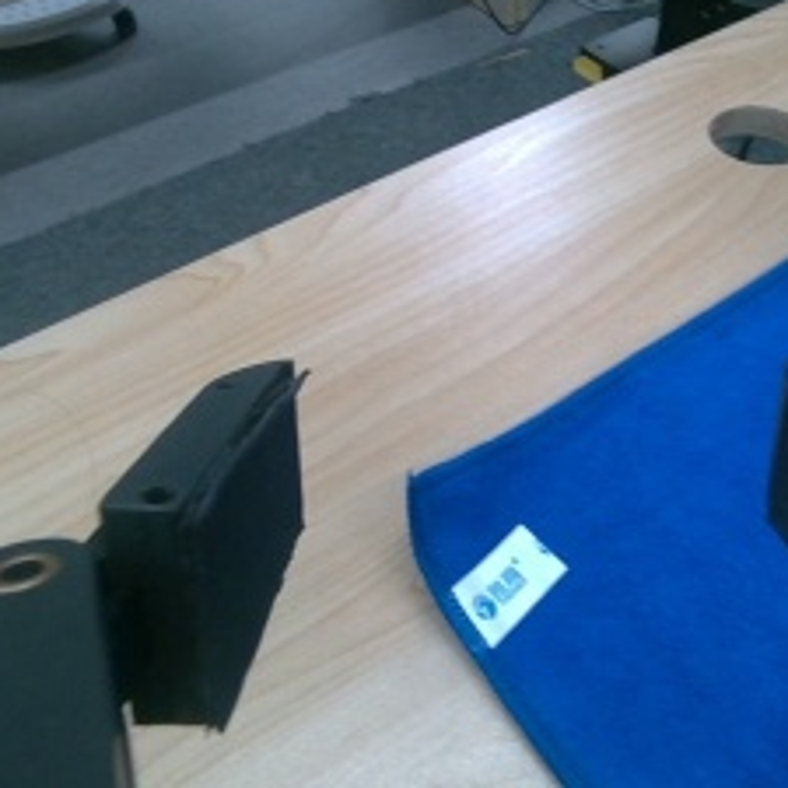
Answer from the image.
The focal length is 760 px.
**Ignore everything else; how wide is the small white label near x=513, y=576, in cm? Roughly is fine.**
About 2 centimeters.

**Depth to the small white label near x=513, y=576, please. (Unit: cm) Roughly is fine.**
About 24 centimeters.

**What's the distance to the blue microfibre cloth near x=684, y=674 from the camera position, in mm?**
Roughly 219 millimeters.

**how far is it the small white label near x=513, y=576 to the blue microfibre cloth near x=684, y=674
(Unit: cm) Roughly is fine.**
I get 6 centimeters.

